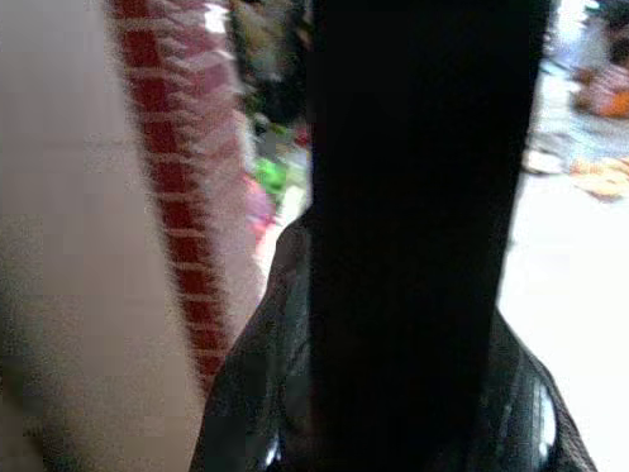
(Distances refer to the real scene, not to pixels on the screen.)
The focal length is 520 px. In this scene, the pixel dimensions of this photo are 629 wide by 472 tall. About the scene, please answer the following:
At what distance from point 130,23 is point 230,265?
333 mm

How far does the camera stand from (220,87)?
0.692 meters

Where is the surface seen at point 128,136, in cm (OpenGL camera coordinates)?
(-22.2, 12.0, -62.2)

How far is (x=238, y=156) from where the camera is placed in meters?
0.772

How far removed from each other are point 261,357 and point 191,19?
2.013ft

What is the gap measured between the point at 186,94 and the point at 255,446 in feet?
1.913

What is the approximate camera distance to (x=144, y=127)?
0.609m

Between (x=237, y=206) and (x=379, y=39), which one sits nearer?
(x=379, y=39)

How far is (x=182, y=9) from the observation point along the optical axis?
0.581 meters

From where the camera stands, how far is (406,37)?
5.0 cm

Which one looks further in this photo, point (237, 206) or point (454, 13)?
point (237, 206)

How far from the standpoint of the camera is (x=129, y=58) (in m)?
0.573

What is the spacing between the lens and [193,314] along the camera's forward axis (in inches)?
28.70

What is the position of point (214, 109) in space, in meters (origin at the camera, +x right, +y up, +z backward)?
(-0.129, 0.164, -0.673)

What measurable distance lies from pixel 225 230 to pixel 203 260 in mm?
60

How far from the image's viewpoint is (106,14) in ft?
1.822

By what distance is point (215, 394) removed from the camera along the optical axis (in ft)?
0.216

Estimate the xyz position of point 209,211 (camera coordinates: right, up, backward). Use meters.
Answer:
(-0.133, 0.031, -0.663)

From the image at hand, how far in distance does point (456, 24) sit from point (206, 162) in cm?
62.5
